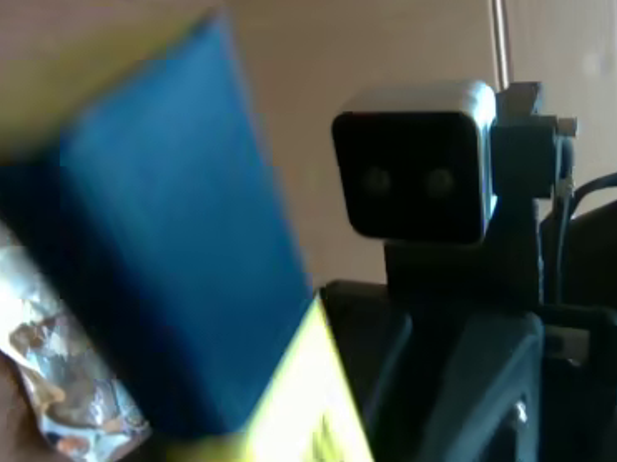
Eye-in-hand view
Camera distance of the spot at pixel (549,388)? 6.1 inches
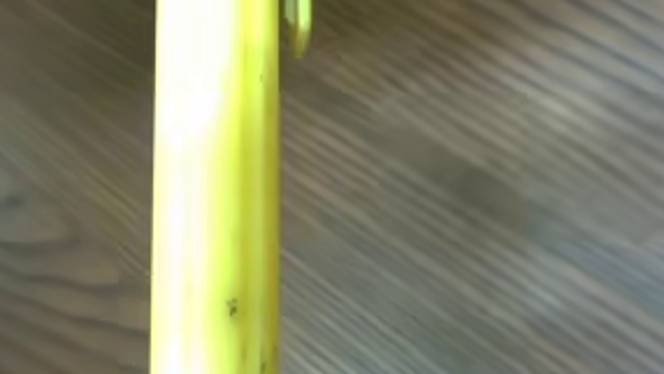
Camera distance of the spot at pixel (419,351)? 8.6 inches
